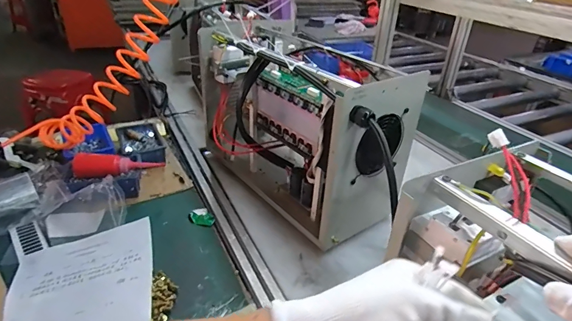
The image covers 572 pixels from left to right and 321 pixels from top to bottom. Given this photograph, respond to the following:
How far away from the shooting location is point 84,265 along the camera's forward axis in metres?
0.590

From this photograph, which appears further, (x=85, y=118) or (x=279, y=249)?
(x=85, y=118)

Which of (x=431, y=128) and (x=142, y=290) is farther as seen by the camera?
(x=431, y=128)

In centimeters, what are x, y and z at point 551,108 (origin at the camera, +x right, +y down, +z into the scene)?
(106.7, -20.9, 149.0)

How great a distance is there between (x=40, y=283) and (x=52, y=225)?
0.139m

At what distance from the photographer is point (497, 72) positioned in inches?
75.79

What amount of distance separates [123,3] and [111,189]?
2118 millimetres

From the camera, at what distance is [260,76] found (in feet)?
2.448

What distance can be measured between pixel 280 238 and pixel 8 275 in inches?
17.58

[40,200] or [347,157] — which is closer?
[347,157]

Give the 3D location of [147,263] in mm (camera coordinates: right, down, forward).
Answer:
(-216, 161, 577)

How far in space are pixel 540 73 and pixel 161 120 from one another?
5.872 feet

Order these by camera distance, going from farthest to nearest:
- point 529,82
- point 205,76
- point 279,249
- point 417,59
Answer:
point 417,59 > point 529,82 > point 205,76 > point 279,249

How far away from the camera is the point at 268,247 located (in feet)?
2.257

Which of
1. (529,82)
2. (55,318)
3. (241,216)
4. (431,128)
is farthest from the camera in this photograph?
(529,82)

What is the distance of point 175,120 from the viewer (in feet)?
3.860

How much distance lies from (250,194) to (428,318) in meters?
0.588

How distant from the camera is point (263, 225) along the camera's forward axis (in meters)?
0.736

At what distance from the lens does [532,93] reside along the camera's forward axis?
1.592 meters

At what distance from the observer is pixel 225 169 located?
2.921 feet

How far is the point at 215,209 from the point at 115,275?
9.11 inches

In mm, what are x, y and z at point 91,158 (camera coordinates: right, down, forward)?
(-396, -3, 756)

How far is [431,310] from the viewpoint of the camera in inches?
9.55
